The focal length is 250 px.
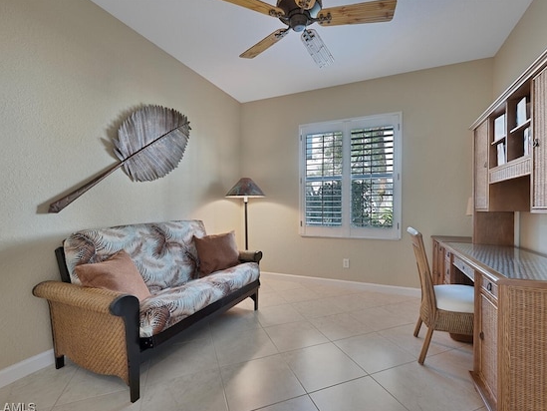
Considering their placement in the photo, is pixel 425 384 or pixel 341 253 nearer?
pixel 425 384

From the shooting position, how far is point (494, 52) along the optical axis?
2620 mm

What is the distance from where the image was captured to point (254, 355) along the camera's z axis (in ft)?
6.36

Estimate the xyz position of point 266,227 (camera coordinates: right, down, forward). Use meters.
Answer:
(-0.10, 0.36, 4.02)

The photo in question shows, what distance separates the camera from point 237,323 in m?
2.48

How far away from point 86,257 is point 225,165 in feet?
7.47

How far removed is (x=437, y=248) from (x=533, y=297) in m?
1.64

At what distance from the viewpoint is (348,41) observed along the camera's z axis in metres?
2.50

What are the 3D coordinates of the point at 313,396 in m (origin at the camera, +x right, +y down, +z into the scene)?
(0.24, 1.14, 1.49)

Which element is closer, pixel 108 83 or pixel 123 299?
pixel 123 299

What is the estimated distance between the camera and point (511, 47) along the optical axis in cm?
231

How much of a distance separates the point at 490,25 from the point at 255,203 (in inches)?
132

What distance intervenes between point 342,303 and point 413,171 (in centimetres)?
184

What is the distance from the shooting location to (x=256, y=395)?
1.52m

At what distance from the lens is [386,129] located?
126 inches

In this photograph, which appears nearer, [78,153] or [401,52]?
[78,153]

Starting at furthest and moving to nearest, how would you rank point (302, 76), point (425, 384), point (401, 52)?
1. point (302, 76)
2. point (401, 52)
3. point (425, 384)

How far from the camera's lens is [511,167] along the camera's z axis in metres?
1.66

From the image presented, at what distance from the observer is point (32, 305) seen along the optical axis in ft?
5.99

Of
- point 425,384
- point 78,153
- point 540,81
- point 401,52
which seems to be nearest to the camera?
point 540,81

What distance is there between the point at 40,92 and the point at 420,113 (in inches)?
144

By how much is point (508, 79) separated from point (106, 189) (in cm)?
389

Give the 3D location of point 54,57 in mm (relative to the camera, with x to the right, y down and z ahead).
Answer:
(-1598, -1084, 1947)
